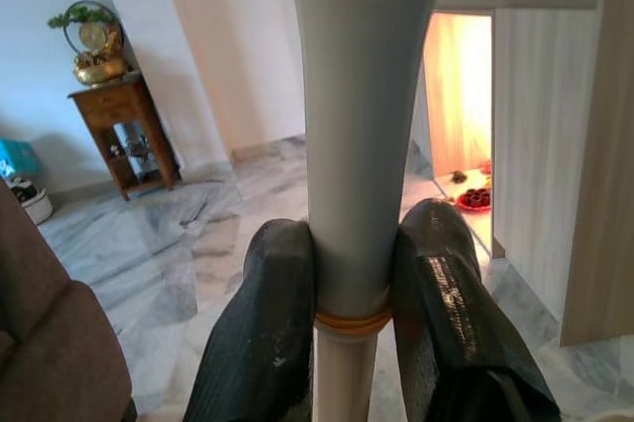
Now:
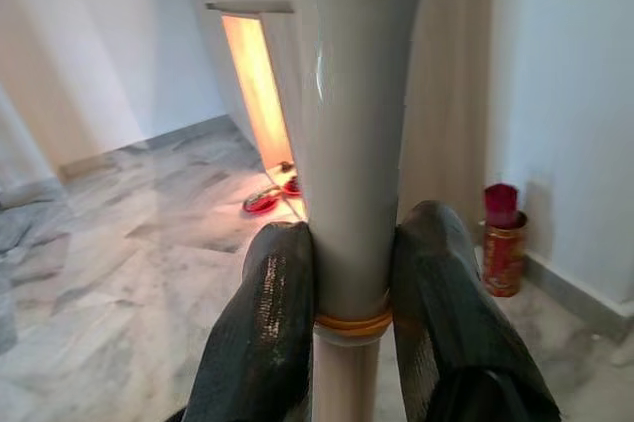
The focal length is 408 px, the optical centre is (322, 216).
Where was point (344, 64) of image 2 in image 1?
moved
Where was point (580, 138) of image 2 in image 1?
out of view
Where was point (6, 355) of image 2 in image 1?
[189, 323]
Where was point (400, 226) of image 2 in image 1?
on the gripper
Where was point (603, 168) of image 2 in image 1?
out of view
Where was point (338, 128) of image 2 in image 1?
moved
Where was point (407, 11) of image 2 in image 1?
on the gripper
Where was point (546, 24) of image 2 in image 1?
out of view
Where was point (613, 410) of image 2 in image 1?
out of view
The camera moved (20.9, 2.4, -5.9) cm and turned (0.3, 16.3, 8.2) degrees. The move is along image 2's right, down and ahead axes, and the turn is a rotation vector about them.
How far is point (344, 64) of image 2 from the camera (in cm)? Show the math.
Match in image 1: it moved, so can't triangulate
Depth ≈ 6.7 cm
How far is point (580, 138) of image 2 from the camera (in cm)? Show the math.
Match in image 1: out of view, so can't triangulate
Depth ≈ 80.0 cm
